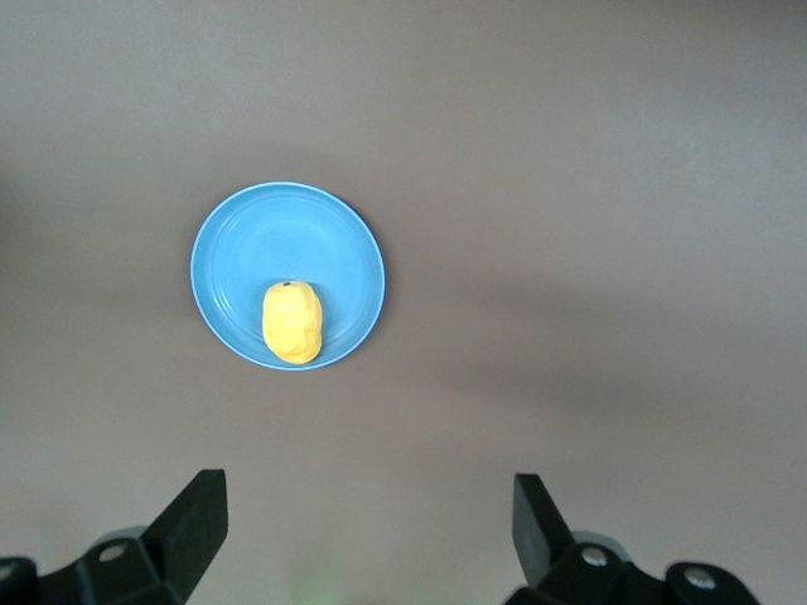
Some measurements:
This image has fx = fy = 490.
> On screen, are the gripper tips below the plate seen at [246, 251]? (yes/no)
Yes.
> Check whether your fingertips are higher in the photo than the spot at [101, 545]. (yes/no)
Yes.
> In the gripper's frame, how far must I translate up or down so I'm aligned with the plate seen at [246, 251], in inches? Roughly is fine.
3 up
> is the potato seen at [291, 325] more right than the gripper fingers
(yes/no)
No.
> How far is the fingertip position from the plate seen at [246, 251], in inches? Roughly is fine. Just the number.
16
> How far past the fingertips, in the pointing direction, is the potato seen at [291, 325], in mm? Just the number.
323
